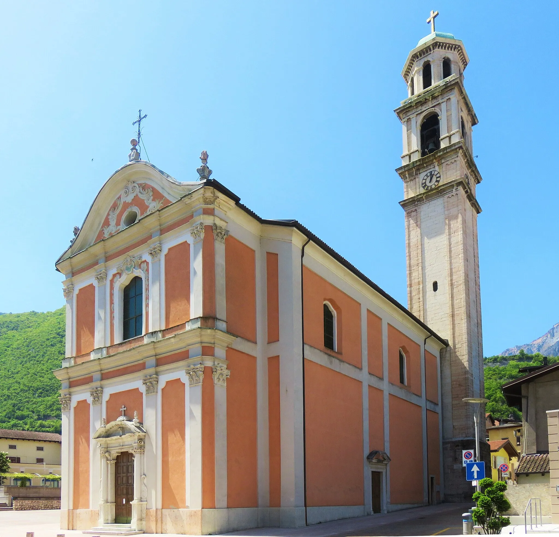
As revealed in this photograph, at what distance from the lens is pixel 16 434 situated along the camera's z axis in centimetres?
5394

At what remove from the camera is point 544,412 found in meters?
23.6

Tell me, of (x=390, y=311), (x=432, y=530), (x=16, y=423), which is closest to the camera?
(x=432, y=530)

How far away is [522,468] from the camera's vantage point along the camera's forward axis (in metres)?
22.1

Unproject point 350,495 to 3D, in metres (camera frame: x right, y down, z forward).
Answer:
(2.59, 8.33, 22.25)

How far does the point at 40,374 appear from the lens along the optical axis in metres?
70.8

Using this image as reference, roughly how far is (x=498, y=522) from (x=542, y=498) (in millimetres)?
8052

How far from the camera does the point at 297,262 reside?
20.8m

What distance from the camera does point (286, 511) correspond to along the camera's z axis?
18.5m

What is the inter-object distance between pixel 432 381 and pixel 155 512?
65.9 feet

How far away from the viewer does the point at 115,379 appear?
69.6 feet

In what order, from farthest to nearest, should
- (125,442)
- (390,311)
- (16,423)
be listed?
(16,423) → (390,311) → (125,442)

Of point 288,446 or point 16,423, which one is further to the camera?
point 16,423

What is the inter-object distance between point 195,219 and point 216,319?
3.29 metres

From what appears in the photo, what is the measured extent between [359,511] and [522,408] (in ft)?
25.7

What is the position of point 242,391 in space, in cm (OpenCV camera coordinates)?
(-117, 389, 1917)

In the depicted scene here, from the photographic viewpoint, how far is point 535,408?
2380 centimetres

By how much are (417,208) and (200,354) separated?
958 inches

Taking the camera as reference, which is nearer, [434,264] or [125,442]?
[125,442]

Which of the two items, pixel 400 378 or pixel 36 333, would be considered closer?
pixel 400 378

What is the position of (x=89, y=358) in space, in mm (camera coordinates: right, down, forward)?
(-7183, 3388, 22891)

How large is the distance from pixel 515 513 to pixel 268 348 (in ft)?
35.2

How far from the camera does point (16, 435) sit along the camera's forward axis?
53.4 meters
